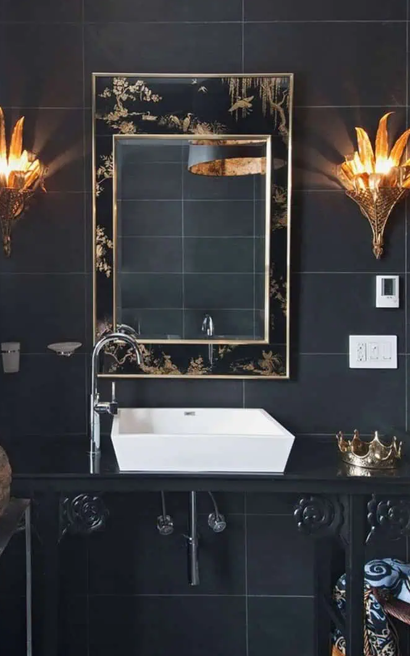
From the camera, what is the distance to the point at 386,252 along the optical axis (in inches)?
97.8

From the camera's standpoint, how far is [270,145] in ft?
7.98

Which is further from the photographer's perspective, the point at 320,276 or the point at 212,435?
the point at 320,276

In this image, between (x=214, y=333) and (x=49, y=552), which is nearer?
(x=49, y=552)

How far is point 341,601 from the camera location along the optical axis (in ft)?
7.43

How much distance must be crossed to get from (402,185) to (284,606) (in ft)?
5.19

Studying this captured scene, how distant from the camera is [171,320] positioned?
8.07ft

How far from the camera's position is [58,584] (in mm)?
2025

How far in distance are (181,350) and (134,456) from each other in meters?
0.61

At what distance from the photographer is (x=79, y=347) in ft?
8.07

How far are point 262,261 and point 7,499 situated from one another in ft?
4.18

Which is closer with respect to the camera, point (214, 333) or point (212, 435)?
point (212, 435)

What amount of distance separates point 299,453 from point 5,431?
1.07 m

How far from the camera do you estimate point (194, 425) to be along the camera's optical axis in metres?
2.38

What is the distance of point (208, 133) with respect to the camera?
2.43 metres

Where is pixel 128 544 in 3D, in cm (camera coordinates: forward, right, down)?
(248, -28, 79)

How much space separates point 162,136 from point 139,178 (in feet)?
0.56

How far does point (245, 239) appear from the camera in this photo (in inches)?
96.8

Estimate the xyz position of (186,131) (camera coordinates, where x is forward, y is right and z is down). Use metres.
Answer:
(2.43, -0.07, -0.71)

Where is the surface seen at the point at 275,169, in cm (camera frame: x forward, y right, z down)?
(244, 25, -57)

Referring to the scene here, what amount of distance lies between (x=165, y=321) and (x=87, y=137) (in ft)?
2.38
